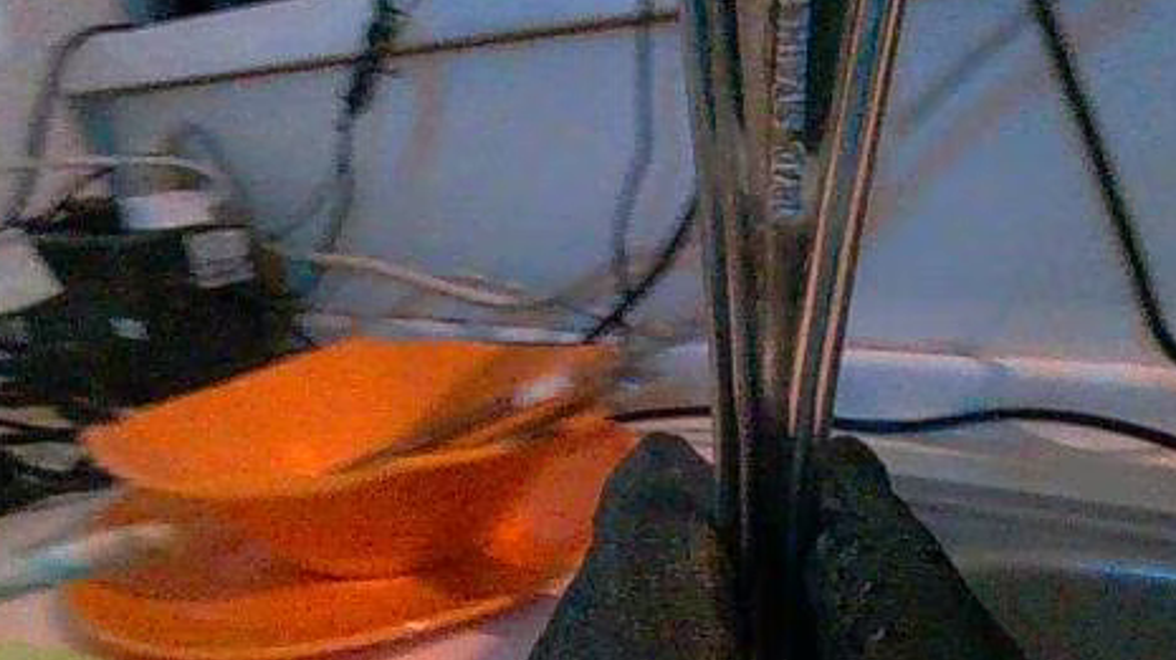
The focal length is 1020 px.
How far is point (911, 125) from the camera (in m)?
0.42
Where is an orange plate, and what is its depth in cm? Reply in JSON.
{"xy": [216, 600], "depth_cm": 35.1}
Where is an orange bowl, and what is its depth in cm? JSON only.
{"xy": [256, 443], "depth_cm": 42.5}
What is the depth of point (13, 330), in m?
0.60
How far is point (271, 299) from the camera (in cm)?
65.4
